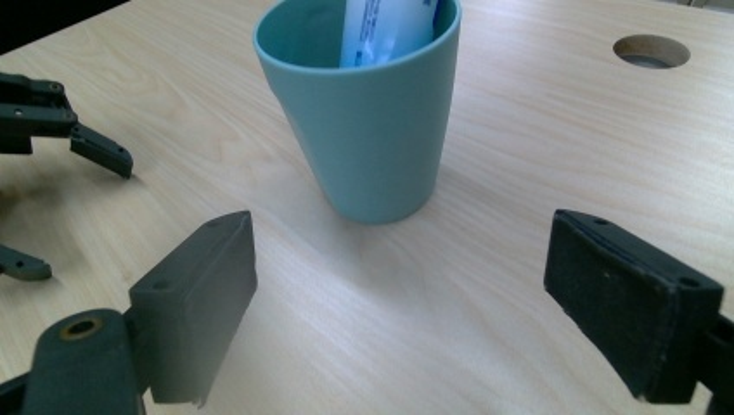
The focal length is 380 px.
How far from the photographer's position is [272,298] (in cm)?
18.9

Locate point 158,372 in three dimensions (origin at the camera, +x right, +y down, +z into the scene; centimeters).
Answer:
(-3.7, 2.9, 6.6)

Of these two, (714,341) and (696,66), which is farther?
(696,66)

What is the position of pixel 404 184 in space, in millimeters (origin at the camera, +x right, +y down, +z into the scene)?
(19, -11, 186)

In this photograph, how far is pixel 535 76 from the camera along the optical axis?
0.283 m

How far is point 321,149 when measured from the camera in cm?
16.9

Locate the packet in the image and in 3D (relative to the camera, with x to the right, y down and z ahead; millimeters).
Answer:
(390, 26), at (10, -73, 152)

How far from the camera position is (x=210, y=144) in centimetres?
27.5

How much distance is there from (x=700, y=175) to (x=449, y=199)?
0.140 m

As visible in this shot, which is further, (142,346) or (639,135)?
(639,135)

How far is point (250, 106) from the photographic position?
301 millimetres

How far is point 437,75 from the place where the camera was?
143mm

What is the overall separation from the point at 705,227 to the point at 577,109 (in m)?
0.105

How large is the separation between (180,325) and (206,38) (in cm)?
40.4

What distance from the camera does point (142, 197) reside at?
0.247m

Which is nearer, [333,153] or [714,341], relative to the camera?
[714,341]

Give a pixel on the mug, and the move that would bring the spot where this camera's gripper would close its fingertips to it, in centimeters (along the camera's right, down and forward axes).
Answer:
[369, 113], offset (-0.8, -4.2, 3.1)

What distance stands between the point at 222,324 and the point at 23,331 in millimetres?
192

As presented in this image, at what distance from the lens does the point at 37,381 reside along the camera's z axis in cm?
4.9
